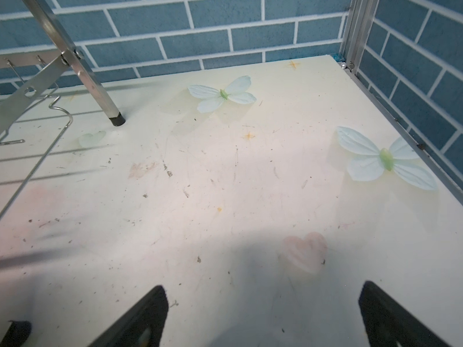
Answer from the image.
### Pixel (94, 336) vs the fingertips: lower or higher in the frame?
lower

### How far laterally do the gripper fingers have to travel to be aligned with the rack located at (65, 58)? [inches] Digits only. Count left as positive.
8

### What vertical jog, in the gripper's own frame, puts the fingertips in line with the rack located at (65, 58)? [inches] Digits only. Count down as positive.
-4

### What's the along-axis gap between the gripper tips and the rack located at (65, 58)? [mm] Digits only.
174

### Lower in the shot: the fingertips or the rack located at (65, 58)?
the fingertips

